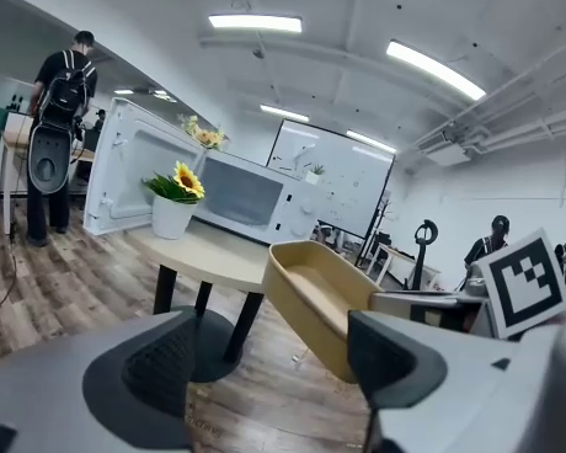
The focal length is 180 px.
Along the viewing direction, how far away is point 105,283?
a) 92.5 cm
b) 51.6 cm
a) 92.5 cm
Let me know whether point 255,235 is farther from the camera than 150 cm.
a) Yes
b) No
b) No
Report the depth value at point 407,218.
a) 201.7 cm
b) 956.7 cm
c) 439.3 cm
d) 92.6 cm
c) 439.3 cm
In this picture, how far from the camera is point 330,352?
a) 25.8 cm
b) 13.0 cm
b) 13.0 cm
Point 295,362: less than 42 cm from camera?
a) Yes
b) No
b) No
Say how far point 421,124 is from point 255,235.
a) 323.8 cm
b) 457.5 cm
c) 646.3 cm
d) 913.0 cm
b) 457.5 cm
